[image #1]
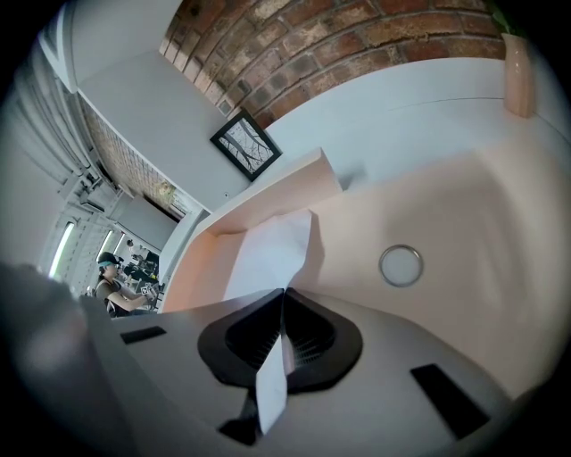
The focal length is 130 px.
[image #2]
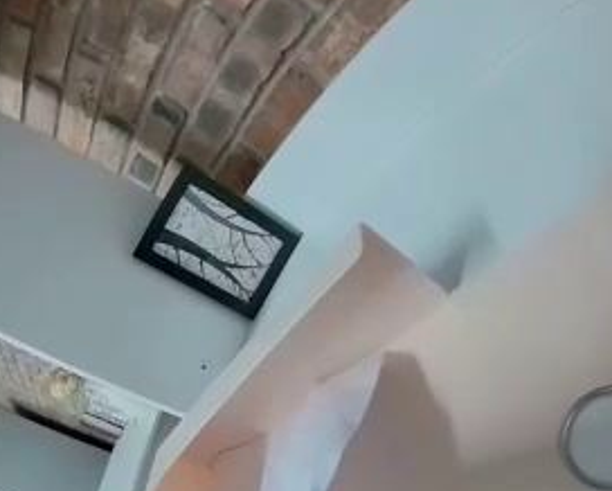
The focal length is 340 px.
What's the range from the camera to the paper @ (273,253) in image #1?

13.9 centimeters.

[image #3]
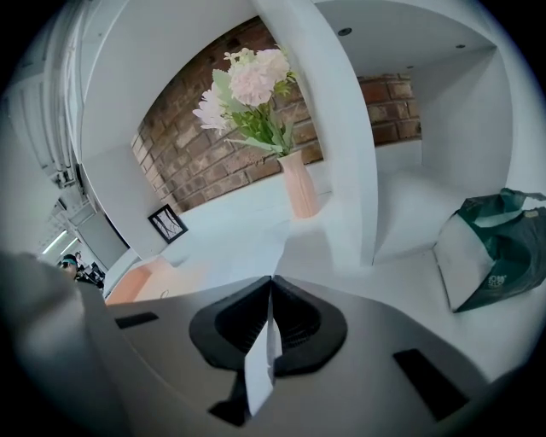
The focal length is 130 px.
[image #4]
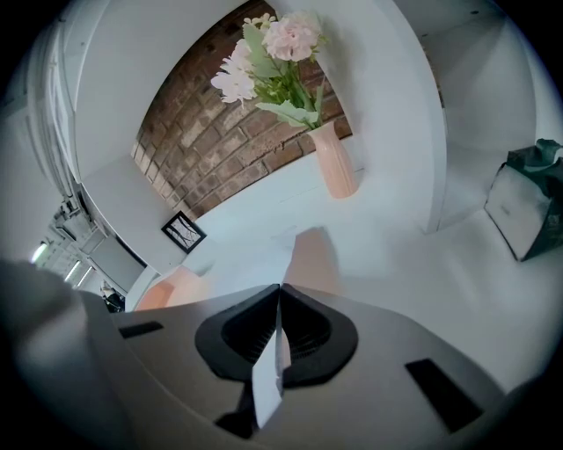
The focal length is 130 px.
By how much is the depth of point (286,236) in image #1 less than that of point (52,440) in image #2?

143.8 centimeters.

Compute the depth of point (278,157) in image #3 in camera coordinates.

21.8 centimeters.

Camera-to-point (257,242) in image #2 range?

39.4 centimeters.

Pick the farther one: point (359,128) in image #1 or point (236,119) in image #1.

Point (236,119) in image #1.

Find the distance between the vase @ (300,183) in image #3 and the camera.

22.6 centimeters.

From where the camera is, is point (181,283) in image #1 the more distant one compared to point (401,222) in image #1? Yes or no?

Yes.

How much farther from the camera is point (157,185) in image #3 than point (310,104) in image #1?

32.0 centimeters.

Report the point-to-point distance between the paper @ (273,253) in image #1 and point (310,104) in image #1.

30.5 centimeters.

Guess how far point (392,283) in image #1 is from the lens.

6.7 centimeters.

